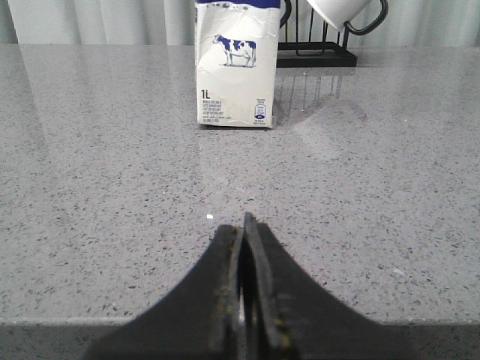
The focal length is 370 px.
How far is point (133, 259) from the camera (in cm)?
20.5
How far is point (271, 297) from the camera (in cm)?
7.4
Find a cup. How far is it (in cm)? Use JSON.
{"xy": [337, 13], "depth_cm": 52.5}
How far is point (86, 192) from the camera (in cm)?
26.5
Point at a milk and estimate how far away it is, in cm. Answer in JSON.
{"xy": [237, 30], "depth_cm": 31.8}
